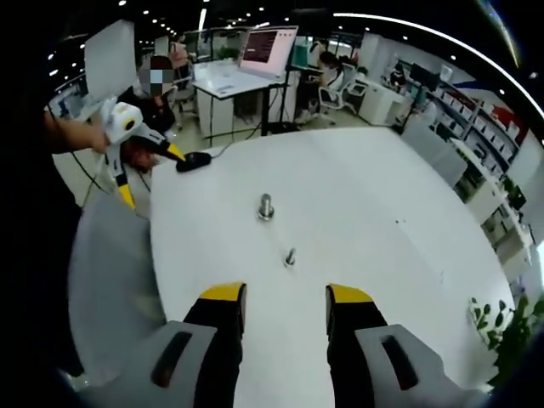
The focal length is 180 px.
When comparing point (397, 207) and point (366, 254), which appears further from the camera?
point (397, 207)

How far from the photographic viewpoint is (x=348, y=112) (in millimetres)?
2743

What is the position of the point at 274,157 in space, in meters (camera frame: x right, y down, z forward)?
(-0.011, -0.152, 0.529)

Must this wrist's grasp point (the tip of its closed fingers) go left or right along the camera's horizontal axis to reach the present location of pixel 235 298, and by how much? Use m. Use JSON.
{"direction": "left", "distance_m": 0.026}

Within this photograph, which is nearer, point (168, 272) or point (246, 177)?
point (168, 272)

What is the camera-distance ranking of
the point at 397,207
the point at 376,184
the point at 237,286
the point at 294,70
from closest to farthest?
the point at 237,286 < the point at 397,207 < the point at 376,184 < the point at 294,70

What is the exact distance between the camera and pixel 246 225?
14.78 inches

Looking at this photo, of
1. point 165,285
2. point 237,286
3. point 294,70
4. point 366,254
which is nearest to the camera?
point 237,286

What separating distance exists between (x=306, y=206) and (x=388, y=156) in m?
0.488

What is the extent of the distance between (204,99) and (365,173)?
73.69 inches

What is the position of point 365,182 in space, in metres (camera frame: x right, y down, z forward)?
(0.265, -0.079, 0.500)

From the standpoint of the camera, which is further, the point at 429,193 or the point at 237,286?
the point at 429,193

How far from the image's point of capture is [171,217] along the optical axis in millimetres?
368

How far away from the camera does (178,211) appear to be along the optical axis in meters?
0.381

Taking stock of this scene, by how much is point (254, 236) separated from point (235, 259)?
6.3 cm

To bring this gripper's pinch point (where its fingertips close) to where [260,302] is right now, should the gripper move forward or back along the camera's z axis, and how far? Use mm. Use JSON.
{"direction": "forward", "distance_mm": 154}

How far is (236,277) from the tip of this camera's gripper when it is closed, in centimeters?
20.4

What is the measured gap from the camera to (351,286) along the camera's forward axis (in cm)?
30.5

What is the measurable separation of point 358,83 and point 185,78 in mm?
2699

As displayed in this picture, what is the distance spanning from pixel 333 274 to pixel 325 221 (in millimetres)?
124

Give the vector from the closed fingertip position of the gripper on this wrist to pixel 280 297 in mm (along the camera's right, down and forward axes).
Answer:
(0, 94, 161)

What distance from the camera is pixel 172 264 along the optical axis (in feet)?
0.989

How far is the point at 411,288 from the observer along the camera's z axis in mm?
296

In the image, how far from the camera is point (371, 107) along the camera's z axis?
237.2 cm

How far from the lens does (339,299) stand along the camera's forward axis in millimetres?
83

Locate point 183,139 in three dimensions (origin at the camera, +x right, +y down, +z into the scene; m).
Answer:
(-1.141, -0.827, 1.859)

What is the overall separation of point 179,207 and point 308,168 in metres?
0.362
